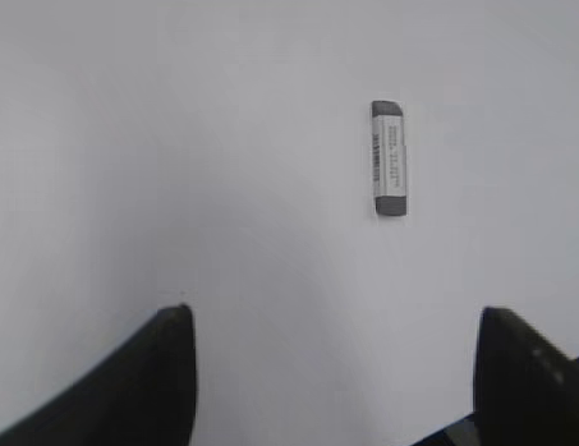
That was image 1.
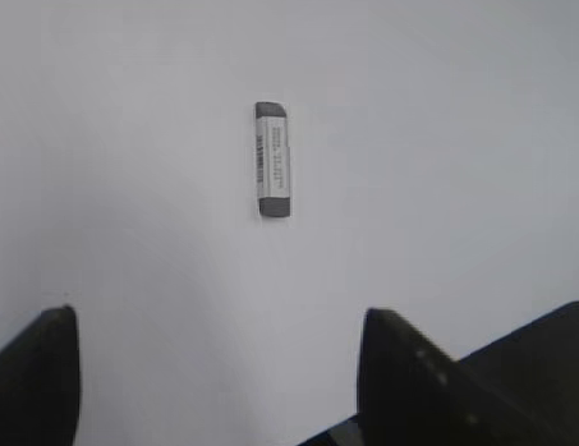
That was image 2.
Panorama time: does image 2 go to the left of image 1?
No.
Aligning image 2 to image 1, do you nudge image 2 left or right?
Right.
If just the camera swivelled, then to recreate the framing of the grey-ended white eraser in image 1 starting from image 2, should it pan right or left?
Left.
